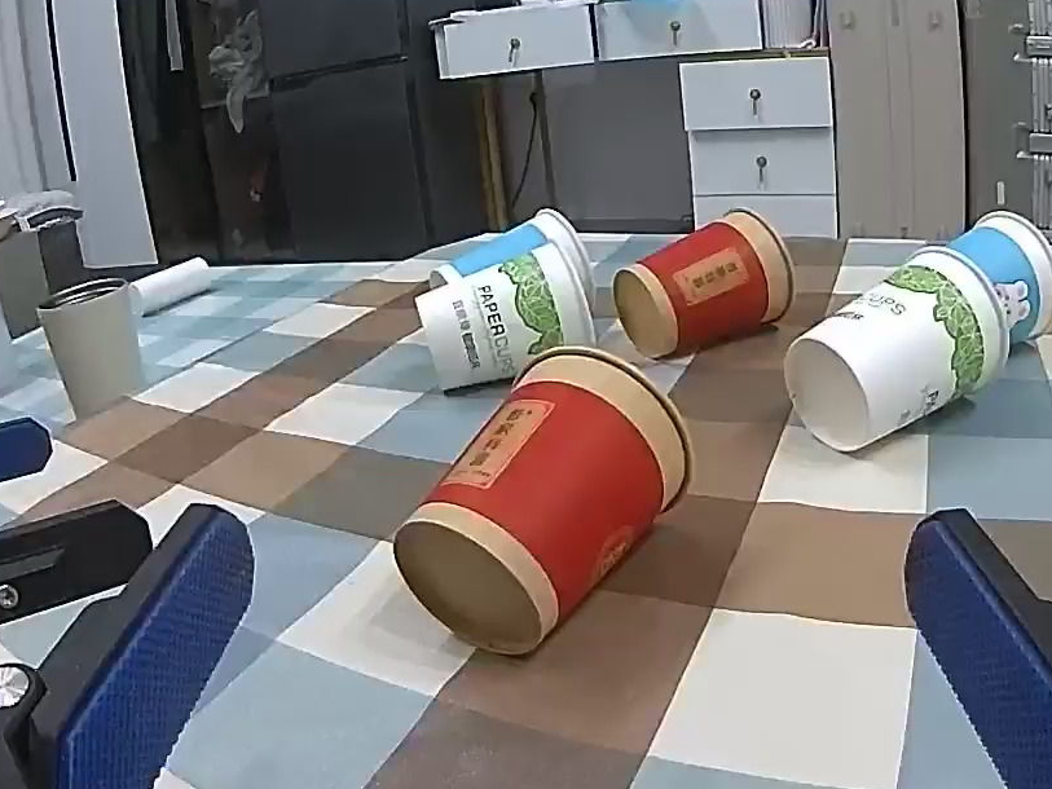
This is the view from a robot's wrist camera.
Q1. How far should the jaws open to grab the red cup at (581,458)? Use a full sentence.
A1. The breadth of the red cup at (581,458) is about 60 mm.

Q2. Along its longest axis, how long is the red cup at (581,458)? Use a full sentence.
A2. End to end, the red cup at (581,458) spans about 103 mm.

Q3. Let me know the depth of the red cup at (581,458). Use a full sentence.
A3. The photo places the red cup at (581,458) at a depth of 239 mm.

